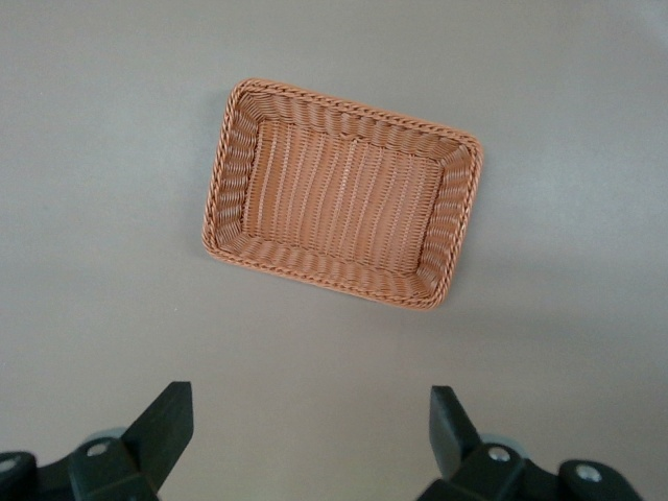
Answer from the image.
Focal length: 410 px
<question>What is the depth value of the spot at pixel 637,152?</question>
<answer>23.1 in</answer>
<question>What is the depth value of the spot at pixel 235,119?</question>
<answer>21.0 in</answer>
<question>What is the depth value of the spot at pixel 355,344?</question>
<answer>24.8 in</answer>
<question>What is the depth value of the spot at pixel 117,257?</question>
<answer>24.3 in</answer>
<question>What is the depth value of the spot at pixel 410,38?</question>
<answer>22.5 in</answer>
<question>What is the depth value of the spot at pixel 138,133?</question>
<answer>23.3 in</answer>
